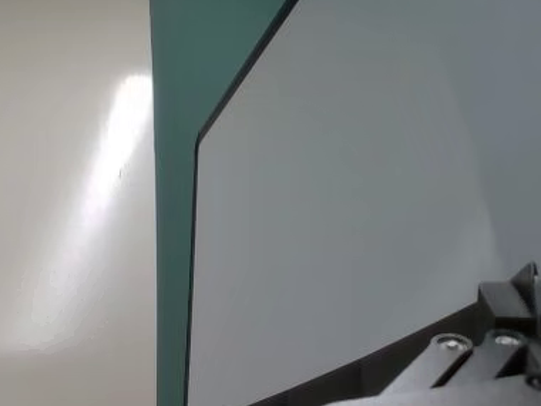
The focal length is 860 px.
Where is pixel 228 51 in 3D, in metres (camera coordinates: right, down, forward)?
(-0.103, -0.371, 2.108)

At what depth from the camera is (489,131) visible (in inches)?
16.95

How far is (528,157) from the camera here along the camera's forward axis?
15.55 inches

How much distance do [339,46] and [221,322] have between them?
1.122ft

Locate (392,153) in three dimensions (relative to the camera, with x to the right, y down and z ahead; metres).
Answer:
(0.076, -0.031, 0.534)

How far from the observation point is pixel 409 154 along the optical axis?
20.16 inches

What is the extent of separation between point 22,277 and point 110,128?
37.9 cm

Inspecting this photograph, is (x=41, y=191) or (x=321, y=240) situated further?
(x=41, y=191)

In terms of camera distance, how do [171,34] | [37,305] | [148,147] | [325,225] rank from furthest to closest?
[171,34]
[148,147]
[37,305]
[325,225]

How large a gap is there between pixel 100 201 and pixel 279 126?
0.919 metres

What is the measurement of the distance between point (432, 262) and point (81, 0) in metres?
1.604

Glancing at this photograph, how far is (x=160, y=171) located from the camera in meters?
1.926

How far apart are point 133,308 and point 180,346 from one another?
0.979 feet

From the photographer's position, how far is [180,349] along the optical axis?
5.867 feet

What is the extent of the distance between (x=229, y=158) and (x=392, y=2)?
0.387 metres

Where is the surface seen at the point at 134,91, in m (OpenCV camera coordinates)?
(-0.284, -0.233, 1.808)

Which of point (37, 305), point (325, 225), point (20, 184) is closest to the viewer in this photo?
point (325, 225)

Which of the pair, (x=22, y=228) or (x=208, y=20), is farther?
(x=208, y=20)

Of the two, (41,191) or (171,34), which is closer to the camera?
(41,191)

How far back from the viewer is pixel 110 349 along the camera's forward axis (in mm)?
1462

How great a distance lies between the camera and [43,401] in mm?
1377

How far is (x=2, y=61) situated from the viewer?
5.711ft

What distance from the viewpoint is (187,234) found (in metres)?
1.899
